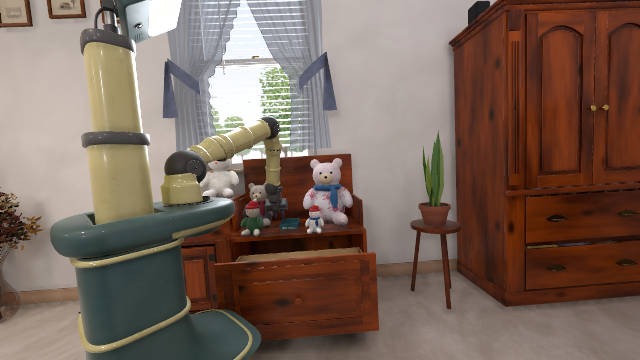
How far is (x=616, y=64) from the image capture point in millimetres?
1208

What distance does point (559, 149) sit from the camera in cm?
122.5

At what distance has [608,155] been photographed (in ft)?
4.067

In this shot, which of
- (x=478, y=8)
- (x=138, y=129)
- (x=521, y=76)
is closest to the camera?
(x=138, y=129)

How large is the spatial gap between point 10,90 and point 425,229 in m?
2.617

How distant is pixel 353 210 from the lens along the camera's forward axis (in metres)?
1.514

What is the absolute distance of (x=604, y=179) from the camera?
1246 mm

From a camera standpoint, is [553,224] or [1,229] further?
[1,229]

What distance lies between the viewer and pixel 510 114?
1.197 meters

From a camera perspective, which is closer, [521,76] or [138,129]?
[138,129]

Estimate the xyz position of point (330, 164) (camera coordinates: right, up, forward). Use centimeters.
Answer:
(6.1, 9.0, 142.1)

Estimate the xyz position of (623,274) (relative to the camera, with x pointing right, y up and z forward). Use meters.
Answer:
(1.607, -0.500, 1.289)

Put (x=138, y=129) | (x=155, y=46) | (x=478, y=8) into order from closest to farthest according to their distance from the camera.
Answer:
1. (x=138, y=129)
2. (x=478, y=8)
3. (x=155, y=46)

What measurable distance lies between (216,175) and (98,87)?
85.1 centimetres

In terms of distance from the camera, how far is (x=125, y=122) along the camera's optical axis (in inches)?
23.16

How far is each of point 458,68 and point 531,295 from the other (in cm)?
136.4

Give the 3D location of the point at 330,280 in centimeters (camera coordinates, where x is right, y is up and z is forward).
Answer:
(4.3, -41.3, 100.0)

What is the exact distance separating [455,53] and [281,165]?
133.8 cm

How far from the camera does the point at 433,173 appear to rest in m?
1.343

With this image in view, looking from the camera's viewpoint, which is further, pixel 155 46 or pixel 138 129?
pixel 155 46

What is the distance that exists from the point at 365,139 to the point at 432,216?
2.098ft

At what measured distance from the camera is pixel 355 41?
1583 millimetres

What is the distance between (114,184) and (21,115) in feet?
5.701
